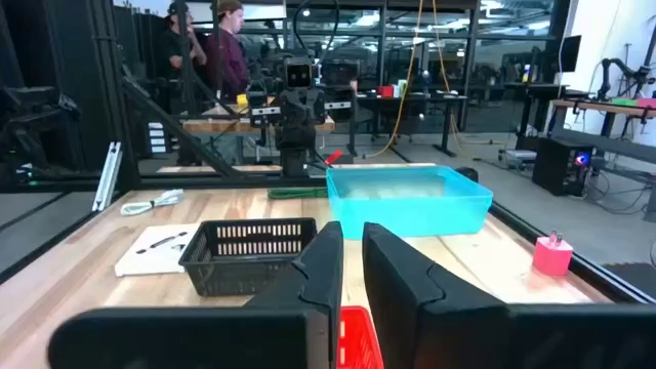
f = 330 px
(1) Which way to the pink plug-like block seen at 551,256 from the tool tip, left or right? Reply in plain English.
Solution: The lateral correction needed for the pink plug-like block seen at 551,256 is to the right.
(2) Self-check: in my camera frame, up or down to aim at the pink plug-like block seen at 551,256? Reply in plain English.
Solution: In image space, the end effector points at the pink plug-like block seen at 551,256 after moving down.
(3) In the photo, does the red basket seen at 361,337 appear to the left of the hand? Reply YES or NO.
Solution: NO
(4) how far left-right is the teal bin seen at 422,200 relative to the hand
(in cm) Reply in plain English.
Solution: Seen from the wrist camera, the teal bin seen at 422,200 is offset from the fingertips by 13.9 cm to the right.
(5) To have my jaws aim straight at the red basket seen at 361,337, which way in my camera view: up or down? Reply in plain English.
Solution: From the wrist cam's viewpoint, getting the tool on the red basket seen at 361,337 means going down.
(6) So how far away from us is the red basket seen at 361,337 in this picture (cm)? Reply in plain English.
Solution: Judging by eye, the red basket seen at 361,337 is 28.3 cm from the camera.
